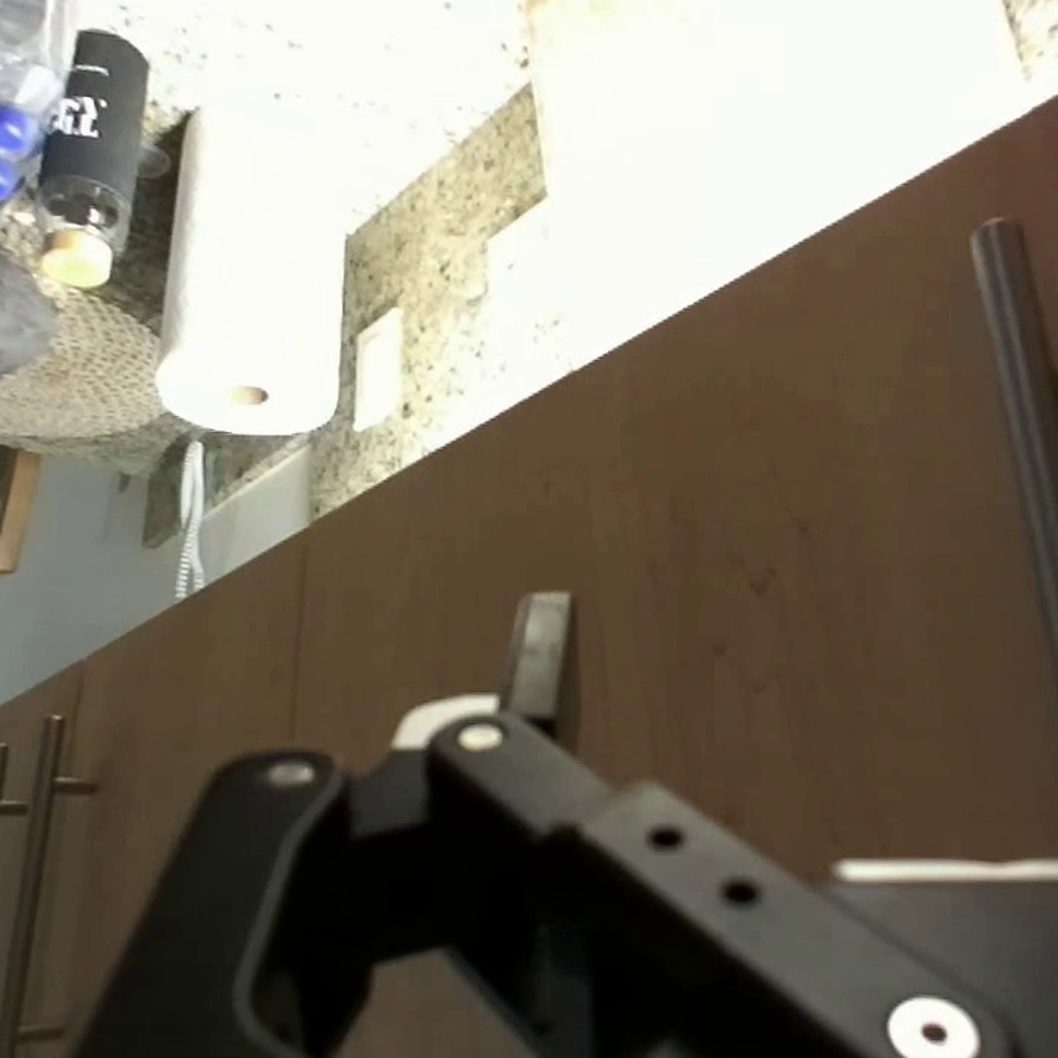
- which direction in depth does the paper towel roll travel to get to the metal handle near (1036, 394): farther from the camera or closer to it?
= closer
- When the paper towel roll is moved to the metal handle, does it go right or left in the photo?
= right
